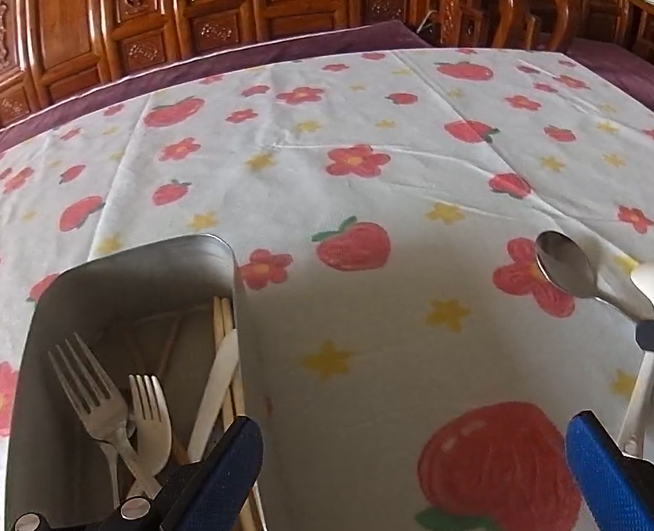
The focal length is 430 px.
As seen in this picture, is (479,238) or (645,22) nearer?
(479,238)

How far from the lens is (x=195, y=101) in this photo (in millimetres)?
502

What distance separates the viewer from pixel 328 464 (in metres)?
0.182

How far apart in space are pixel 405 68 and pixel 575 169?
0.287 m

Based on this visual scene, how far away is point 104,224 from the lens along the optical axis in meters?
0.337

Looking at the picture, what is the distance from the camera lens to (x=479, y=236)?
279 millimetres

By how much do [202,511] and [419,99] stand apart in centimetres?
46.0

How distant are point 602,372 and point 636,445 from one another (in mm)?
48

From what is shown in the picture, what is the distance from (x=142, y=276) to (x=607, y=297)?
0.934 feet

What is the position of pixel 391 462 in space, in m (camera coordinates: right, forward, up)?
(0.027, 0.179, -0.089)

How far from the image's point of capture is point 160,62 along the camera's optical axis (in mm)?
1077

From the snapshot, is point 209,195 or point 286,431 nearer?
point 286,431

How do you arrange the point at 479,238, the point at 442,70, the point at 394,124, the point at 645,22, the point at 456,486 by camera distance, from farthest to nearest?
the point at 645,22
the point at 442,70
the point at 394,124
the point at 479,238
the point at 456,486

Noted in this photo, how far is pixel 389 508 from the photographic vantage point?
16.3 cm

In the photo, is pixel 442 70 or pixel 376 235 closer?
pixel 376 235

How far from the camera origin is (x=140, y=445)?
0.183m

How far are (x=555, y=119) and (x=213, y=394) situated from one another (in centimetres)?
43.9

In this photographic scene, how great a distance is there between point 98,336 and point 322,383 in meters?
0.148

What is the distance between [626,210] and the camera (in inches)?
11.51

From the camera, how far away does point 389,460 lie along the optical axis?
180mm

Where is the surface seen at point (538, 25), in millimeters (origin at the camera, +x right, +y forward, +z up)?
(432, 754, 549)

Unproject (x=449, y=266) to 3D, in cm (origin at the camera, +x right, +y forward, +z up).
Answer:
(7.7, 26.2, 0.0)

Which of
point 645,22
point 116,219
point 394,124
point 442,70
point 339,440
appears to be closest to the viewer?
point 339,440
